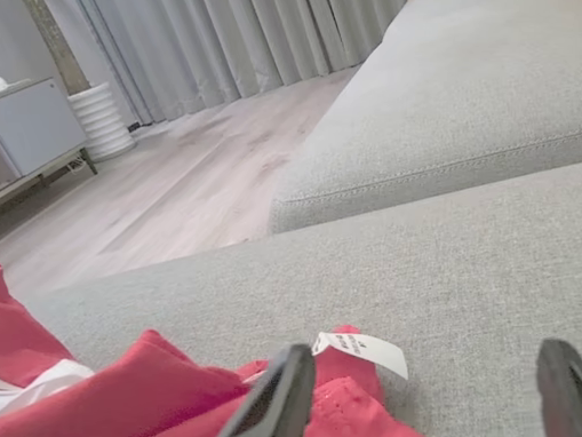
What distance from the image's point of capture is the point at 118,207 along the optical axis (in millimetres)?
2402

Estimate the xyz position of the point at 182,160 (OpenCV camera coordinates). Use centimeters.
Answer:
(-46.8, -24.6, 277.2)

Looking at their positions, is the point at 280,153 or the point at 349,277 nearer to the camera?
the point at 349,277

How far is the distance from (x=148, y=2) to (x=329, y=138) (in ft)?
11.44

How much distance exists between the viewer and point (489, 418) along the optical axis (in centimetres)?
18.3

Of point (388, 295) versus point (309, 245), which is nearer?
point (388, 295)

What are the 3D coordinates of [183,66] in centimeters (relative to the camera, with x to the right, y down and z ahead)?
(-64.7, -93.8, 400.6)

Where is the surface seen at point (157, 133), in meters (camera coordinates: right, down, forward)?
(-0.766, -0.485, 3.728)

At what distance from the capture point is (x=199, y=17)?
3854 millimetres

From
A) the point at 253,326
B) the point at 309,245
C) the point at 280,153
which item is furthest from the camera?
the point at 280,153

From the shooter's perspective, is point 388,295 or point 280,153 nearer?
point 388,295

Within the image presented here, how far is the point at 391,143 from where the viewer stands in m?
0.65

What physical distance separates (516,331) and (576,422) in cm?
15.3

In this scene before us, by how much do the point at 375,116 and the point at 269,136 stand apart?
1917 millimetres

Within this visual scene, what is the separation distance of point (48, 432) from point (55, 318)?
0.963ft

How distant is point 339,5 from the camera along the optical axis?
3578 mm

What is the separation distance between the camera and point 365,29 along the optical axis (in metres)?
3.59

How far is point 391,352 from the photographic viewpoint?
20.4 centimetres

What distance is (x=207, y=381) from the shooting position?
0.18 metres

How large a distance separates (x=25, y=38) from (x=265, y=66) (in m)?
1.28

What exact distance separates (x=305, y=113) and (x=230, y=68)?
4.144 ft

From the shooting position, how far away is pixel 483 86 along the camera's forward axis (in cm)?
67.9

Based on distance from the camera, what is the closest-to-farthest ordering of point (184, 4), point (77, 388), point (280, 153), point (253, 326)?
point (77, 388) → point (253, 326) → point (280, 153) → point (184, 4)
